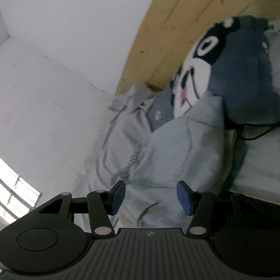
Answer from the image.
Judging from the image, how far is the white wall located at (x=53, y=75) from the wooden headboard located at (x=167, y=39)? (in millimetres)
1272 millimetres.
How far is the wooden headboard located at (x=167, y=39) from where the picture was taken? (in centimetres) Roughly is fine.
66 centimetres.
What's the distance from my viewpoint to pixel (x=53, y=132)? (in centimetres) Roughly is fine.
135 centimetres.
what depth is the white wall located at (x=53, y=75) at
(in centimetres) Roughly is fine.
139 centimetres.
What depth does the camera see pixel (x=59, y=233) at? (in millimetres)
51 millimetres.
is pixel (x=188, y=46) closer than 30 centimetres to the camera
Nope.
